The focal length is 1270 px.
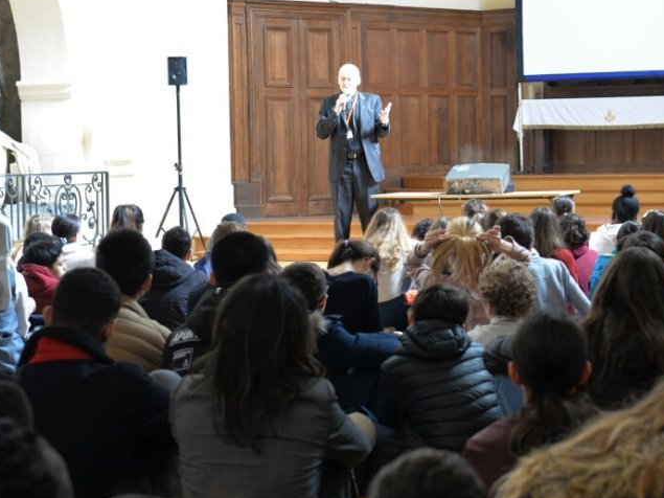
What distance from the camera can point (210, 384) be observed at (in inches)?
101

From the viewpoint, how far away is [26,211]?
34.9 ft

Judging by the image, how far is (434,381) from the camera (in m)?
3.46

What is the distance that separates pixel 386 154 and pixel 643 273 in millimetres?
10289

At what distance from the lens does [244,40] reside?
1264 centimetres

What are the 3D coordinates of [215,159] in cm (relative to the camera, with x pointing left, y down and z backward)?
(112, -86, -1233)

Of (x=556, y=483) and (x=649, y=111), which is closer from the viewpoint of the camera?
(x=556, y=483)

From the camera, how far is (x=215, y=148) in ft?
40.5

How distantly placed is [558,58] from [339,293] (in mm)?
9207

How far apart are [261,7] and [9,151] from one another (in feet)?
10.2

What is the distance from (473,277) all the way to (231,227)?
42.8 inches

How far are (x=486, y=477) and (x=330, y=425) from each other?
0.34 metres

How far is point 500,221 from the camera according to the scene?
5648mm

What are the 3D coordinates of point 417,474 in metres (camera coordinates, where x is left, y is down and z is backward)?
(-0.11, 0.28, -1.60)

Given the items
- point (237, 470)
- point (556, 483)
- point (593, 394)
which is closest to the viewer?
point (556, 483)

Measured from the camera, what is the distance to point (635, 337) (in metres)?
3.10

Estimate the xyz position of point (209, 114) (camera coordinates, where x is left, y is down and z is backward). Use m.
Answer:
(1.18, -1.29, -12.28)

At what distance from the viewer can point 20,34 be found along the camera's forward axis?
11.5 meters

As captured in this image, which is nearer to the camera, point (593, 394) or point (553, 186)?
point (593, 394)

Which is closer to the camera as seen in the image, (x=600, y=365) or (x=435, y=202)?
(x=600, y=365)

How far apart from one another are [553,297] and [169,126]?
7592 mm

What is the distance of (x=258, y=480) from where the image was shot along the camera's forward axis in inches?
100

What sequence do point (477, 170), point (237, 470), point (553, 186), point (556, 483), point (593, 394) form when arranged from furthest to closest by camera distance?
point (553, 186) > point (477, 170) > point (593, 394) > point (237, 470) > point (556, 483)
